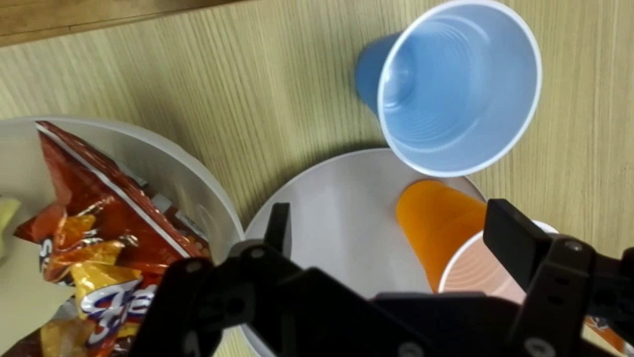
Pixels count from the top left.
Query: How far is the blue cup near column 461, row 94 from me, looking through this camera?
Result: Roughly 10.2 inches.
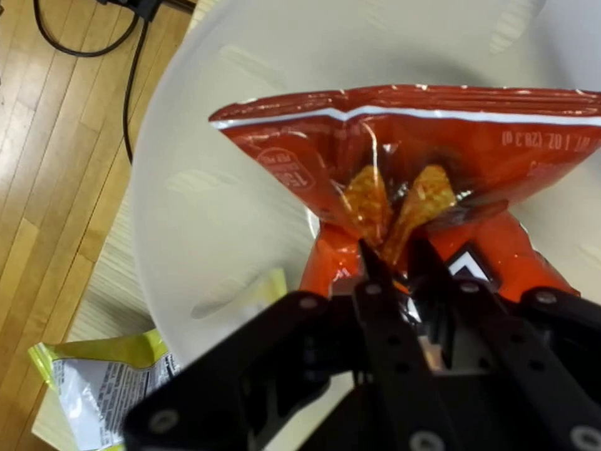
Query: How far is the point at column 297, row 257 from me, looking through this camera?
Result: Roughly 9.8 inches.
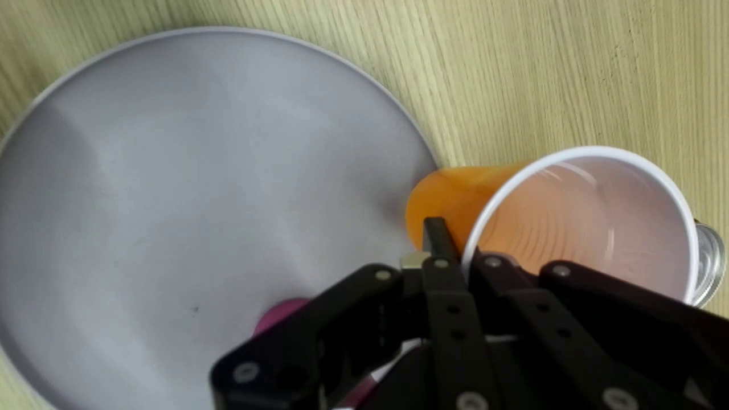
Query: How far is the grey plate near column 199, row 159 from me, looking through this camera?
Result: Roughly 9.3 inches.
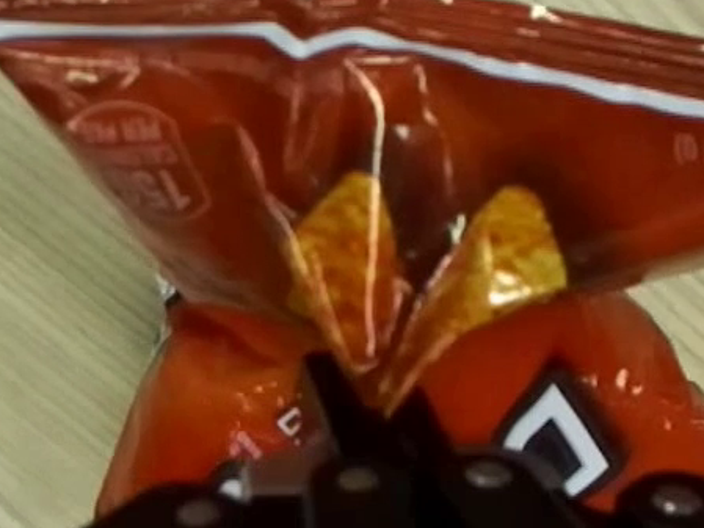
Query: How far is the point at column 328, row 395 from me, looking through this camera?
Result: Roughly 6.1 inches.
